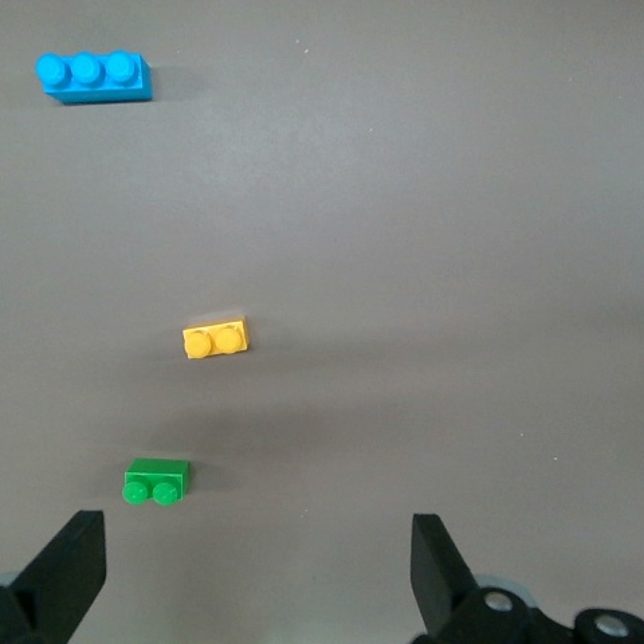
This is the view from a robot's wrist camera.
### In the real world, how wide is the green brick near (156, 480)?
about 68 mm

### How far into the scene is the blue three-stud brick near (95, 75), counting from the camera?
about 478 mm

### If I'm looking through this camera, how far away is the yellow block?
about 530 mm

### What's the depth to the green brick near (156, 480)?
about 560 mm

